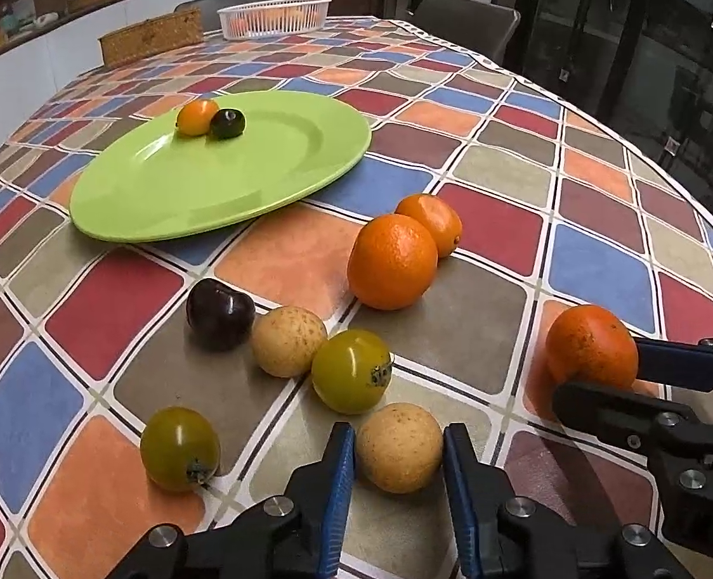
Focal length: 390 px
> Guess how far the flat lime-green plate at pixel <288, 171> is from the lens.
~24.0cm
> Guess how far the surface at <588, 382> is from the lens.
~11.5cm
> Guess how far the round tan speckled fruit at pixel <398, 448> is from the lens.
~10.0cm
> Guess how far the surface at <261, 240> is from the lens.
~20.0cm
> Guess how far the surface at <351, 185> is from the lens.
~23.7cm
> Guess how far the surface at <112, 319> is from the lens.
~16.4cm
